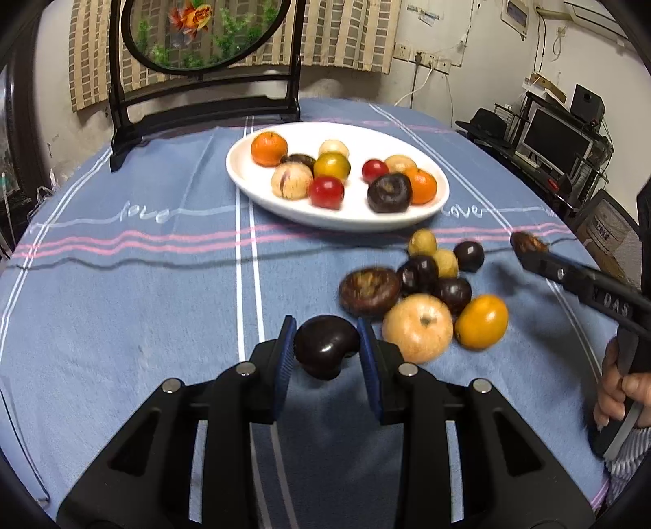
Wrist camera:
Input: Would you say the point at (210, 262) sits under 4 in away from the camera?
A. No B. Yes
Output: A
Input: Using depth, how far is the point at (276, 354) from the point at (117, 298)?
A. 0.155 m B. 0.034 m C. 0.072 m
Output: A
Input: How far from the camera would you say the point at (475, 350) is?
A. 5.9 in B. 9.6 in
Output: A
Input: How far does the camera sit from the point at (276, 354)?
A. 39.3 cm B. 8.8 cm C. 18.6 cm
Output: B
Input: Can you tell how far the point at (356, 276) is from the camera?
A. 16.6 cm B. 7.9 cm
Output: A
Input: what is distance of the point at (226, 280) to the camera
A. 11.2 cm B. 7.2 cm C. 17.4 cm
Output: C
